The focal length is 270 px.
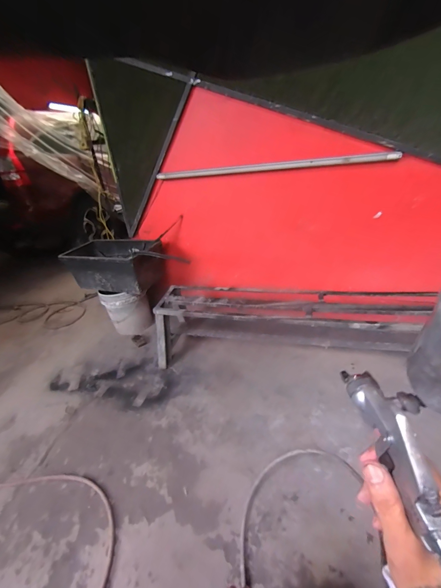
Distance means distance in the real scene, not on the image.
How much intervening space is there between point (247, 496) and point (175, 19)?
1861 mm

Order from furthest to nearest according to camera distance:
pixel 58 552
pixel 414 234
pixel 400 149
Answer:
pixel 414 234, pixel 400 149, pixel 58 552

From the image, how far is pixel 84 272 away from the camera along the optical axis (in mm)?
1545

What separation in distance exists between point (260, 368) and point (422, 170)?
3.859ft

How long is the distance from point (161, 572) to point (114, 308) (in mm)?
1184

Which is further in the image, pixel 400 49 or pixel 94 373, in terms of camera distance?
pixel 94 373

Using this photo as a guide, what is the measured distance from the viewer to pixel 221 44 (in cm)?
116.5

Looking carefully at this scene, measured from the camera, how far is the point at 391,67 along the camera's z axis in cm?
107.3

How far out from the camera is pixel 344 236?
57.33 inches

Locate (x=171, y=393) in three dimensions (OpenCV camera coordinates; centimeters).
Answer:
(-23.5, 47.6, 129.7)

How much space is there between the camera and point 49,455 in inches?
41.45

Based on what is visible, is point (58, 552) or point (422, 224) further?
point (422, 224)

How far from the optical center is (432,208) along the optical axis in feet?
4.081

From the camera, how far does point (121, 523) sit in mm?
857

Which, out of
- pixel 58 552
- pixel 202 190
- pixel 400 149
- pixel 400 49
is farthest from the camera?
pixel 202 190

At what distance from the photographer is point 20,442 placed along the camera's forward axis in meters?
1.132

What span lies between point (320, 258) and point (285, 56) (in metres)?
0.935

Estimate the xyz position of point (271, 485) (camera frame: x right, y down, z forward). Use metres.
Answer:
(0.171, 0.639, 0.900)

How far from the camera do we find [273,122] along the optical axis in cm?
128.4

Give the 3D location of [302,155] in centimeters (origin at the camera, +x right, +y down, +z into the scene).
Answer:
(40.5, -67.8, 132.6)

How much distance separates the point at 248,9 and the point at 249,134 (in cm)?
43.7

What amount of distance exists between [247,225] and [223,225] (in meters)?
0.144

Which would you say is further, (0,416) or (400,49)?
(0,416)
